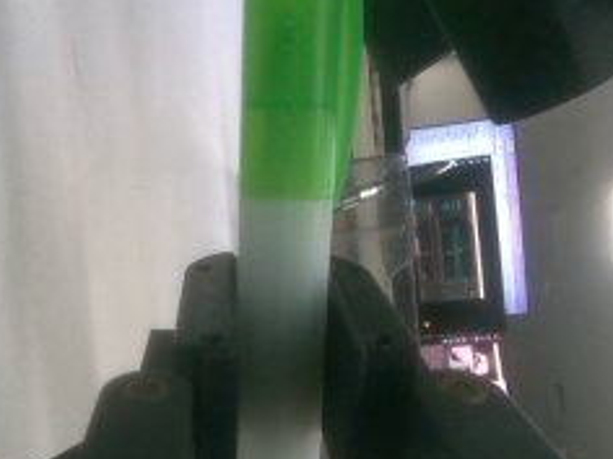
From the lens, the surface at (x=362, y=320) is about 8.1 centimeters away.
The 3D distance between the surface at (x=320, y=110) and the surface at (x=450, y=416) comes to 4.1 centimeters.
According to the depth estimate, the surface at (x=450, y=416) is 6.6 centimeters from the camera.
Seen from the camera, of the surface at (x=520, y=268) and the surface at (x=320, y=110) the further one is the surface at (x=520, y=268).
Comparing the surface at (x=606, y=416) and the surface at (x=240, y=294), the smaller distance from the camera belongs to the surface at (x=240, y=294).
